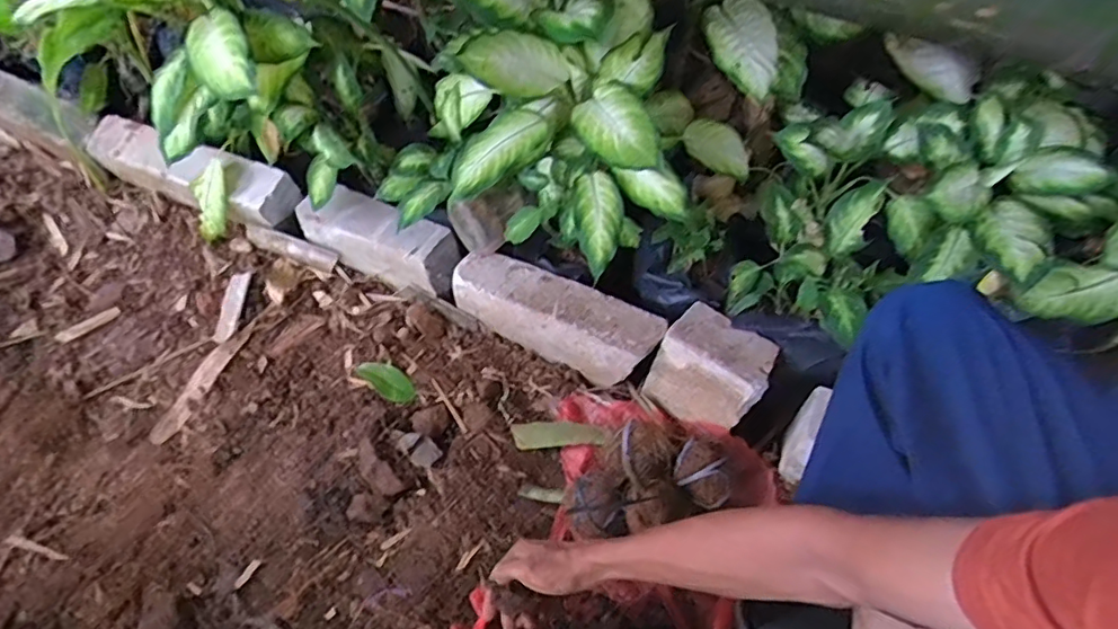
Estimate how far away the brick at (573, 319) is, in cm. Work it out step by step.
Edges: (452, 276), (645, 357)
Real size ≈ 31.0 cm
Apparent size = √((645 − 452)² + (357 − 276)²) = 209 px
Focal length ≈ 630 px
Distance from the camera = focal length × real size ÷ apparent size = 630 × 31.0 ÷ 209 = 93.4 cm
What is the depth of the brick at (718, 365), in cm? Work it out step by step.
Edges: (661, 339), (762, 396)
Real size ≈ 16.0 cm
Apparent size = √((762 − 661)² + (396 − 339)²) = 116 px
Distance from the camera = focal length × real size ÷ apparent size = 630 × 16.0 ÷ 116 = 86.9 cm
